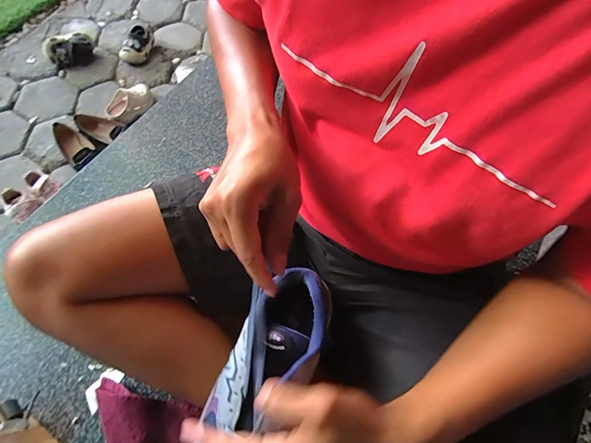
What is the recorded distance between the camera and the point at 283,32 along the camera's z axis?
26.2 centimetres

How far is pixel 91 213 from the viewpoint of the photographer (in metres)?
0.404

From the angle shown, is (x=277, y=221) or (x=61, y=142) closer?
(x=277, y=221)

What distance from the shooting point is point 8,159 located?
1010mm

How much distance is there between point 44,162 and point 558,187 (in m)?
1.254

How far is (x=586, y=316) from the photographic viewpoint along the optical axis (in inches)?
11.28

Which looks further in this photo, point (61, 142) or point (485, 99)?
point (61, 142)

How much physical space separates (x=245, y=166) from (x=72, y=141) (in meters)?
1.014

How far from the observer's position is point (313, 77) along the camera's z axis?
267 mm

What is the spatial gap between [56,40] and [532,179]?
1.444 m

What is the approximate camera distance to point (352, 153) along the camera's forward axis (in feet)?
1.016

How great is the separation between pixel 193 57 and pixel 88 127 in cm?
45.6

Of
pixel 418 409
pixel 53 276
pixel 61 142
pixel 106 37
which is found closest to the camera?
pixel 418 409

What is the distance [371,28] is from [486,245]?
19.1cm

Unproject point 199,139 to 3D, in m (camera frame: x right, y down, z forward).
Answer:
(-0.265, -0.225, 0.910)

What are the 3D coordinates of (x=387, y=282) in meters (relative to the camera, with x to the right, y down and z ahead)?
(0.117, 0.079, 0.428)

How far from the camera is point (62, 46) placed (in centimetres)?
112.0

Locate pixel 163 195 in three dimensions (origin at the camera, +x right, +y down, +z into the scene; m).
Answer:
(-0.174, -0.034, 0.431)

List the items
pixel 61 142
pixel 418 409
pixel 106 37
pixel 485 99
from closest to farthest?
1. pixel 485 99
2. pixel 418 409
3. pixel 61 142
4. pixel 106 37

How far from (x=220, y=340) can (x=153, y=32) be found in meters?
1.272

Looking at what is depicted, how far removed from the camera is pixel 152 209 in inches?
16.46

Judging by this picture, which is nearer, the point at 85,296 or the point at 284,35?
the point at 284,35

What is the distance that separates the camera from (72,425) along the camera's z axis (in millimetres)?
593
